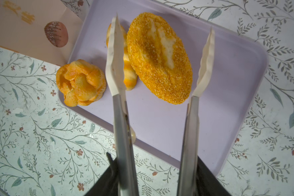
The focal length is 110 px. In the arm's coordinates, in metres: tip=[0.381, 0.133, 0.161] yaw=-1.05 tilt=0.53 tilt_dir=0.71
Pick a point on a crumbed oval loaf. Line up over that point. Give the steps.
Crumbed oval loaf: pixel (158, 58)
Going straight down, the gripper lands at: (164, 126)
Gap right in the image ≈ -0.005 m
Gap up in the image ≈ 0.109 m
Image right, in the arm's axes = (cos(yaw), sin(yaw)) = (cos(-1.05), sin(-1.05)) = (0.498, -0.867)
Image up, in the arm's axes = (-sin(yaw), cos(yaw)) = (0.867, 0.498)
Move = gap right × image right + gap up × image up = -0.005 × (0.498, -0.867) + 0.109 × (0.867, 0.498) = (0.092, 0.059) m
New position = tip + move = (0.381, 0.133) + (0.092, 0.059) = (0.473, 0.192) m
Length of the move = √(0.092² + 0.059²) = 0.109 m
Lined up before the move (within 0.02 m)? 0.109 ≥ 0.02, so no
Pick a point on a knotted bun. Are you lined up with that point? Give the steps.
Knotted bun: pixel (80, 82)
Going straight down, the gripper lands at: (164, 126)
Gap right in the image ≈ -0.149 m
Gap up in the image ≈ 0.081 m
Image right, in the arm's axes = (cos(yaw), sin(yaw)) = (cos(-1.05), sin(-1.05)) = (0.498, -0.867)
Image up, in the arm's axes = (-sin(yaw), cos(yaw)) = (0.867, 0.498)
Move = gap right × image right + gap up × image up = -0.149 × (0.498, -0.867) + 0.081 × (0.867, 0.498) = (-0.004, 0.170) m
New position = tip + move = (0.381, 0.133) + (-0.004, 0.170) = (0.377, 0.303) m
Length of the move = √((-0.004)² + 0.170²) = 0.170 m
Lined up (within 0.02 m)? 0.170 ≥ 0.02, so no
